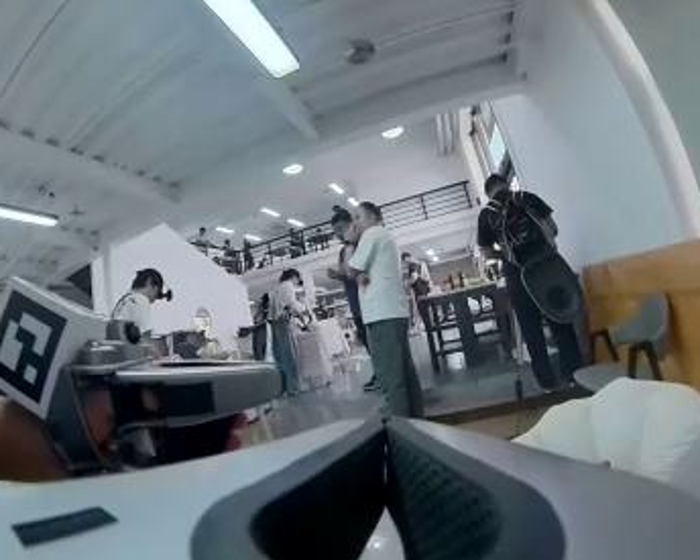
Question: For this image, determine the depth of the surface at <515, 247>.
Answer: ~188.6 centimeters

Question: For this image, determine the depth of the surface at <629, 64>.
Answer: ~97.0 centimeters

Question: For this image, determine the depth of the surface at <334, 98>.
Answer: ~246.4 centimeters

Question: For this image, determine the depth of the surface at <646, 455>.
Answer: ~67.4 centimeters

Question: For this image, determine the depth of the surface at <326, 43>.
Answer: ~183.2 centimeters

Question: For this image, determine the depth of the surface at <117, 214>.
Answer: ~349.3 centimeters

